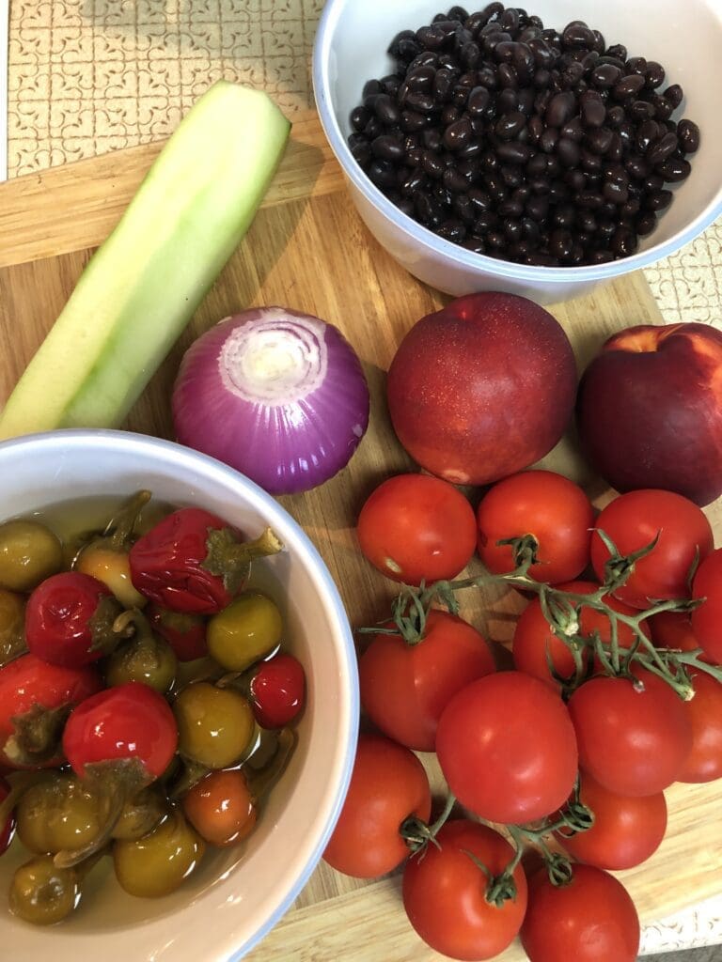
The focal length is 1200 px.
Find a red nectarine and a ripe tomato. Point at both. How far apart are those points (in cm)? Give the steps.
Red nectarine: at (482, 388), depth ≈ 44.1 cm
Ripe tomato: at (508, 749), depth ≈ 38.7 cm
Gap across the image ≈ 12.1 cm
Depth gap = 44.1 − 38.7 = 5.4 cm
Straight-line distance = √(gap across the image² + depth gap²) = √(12.1² + 5.4²) = 13.3 cm
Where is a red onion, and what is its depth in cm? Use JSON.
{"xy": [273, 397], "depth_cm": 43.1}
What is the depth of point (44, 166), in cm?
47.7
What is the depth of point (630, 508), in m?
0.438
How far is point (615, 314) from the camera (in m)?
0.496
